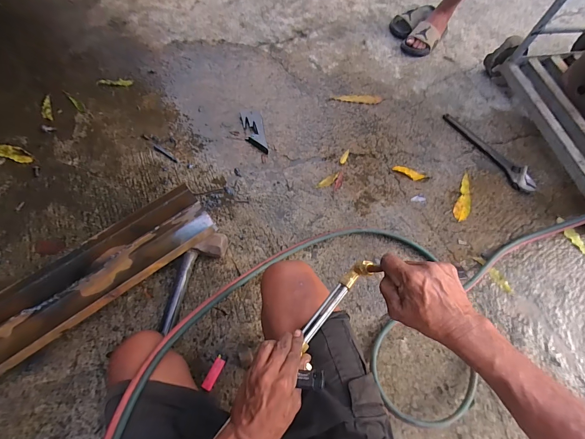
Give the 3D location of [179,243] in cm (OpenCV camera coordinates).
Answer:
(-27.9, 5.9, 73.4)

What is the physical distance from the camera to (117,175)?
0.851m

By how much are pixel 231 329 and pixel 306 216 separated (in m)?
0.358

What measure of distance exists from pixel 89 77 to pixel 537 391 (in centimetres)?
130.6

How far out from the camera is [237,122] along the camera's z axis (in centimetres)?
96.9

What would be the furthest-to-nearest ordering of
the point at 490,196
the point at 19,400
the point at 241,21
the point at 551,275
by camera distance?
the point at 241,21, the point at 490,196, the point at 551,275, the point at 19,400

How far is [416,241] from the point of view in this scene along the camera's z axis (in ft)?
2.785

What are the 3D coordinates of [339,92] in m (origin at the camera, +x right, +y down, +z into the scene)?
(0.165, -0.450, 1.055)

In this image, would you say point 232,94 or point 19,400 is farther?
point 232,94

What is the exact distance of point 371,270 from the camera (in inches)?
18.36

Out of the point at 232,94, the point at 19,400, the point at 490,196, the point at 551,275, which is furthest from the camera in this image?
the point at 232,94

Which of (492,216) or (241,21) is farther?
(241,21)

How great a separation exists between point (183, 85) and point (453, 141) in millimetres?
932

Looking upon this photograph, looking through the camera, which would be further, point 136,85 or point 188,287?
point 136,85

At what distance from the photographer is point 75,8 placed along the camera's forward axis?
1107 millimetres

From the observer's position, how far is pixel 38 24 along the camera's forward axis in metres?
1.073

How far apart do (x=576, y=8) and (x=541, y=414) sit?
6.082 ft

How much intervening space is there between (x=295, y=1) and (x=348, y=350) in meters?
1.339

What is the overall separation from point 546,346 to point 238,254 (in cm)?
80.7

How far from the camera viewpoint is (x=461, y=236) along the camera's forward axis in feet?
2.826

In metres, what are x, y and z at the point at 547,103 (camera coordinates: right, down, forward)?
(0.843, -0.383, 0.987)

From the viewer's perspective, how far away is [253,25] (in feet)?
3.793

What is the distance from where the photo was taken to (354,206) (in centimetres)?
87.4
